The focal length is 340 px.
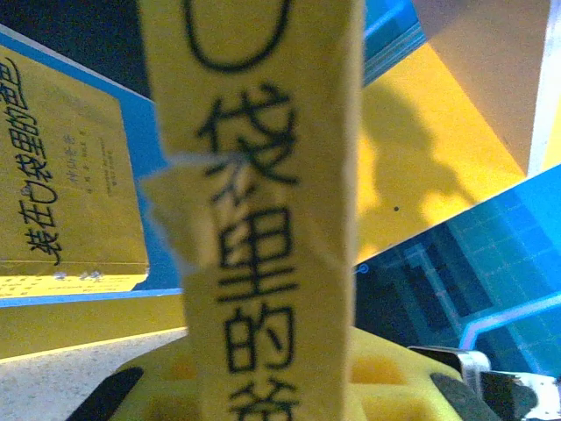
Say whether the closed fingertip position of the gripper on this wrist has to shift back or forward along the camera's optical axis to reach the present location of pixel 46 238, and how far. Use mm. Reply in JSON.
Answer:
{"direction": "forward", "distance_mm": 77}

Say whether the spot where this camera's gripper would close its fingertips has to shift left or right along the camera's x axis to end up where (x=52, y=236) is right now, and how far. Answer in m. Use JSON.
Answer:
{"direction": "left", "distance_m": 0.118}

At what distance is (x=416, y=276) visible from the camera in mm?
588

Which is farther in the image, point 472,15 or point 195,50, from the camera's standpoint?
point 472,15

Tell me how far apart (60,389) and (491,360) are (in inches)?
21.79

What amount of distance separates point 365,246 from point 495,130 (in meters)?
0.19

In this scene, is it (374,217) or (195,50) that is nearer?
(195,50)

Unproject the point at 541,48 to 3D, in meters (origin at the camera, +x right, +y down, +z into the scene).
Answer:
(0.109, -0.067, 0.141)

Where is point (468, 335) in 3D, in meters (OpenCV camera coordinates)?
(0.294, 0.196, 0.528)

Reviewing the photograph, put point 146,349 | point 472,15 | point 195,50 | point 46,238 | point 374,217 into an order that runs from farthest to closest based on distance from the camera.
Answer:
point 374,217, point 146,349, point 472,15, point 46,238, point 195,50

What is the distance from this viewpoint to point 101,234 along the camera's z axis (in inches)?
7.69

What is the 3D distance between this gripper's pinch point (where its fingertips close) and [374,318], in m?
0.57

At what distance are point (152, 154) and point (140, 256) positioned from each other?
0.13 meters

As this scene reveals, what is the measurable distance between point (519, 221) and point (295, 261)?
592mm

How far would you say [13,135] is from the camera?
181 mm

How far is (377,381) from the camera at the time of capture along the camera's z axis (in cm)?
6.9

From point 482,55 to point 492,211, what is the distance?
1.263 ft

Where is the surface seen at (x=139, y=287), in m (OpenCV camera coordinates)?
(-0.096, 0.053, 0.232)

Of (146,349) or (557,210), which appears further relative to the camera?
(557,210)

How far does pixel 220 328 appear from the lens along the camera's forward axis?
51mm

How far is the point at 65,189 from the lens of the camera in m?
0.19

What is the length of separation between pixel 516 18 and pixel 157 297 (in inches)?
15.54

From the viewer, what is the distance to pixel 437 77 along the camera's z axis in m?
0.39

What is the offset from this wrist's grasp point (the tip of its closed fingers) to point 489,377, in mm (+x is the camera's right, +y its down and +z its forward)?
(110, 55, 86)

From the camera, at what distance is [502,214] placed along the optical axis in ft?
1.74

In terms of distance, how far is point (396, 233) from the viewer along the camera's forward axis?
1.323 ft

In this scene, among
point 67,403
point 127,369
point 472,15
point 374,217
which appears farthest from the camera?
point 374,217
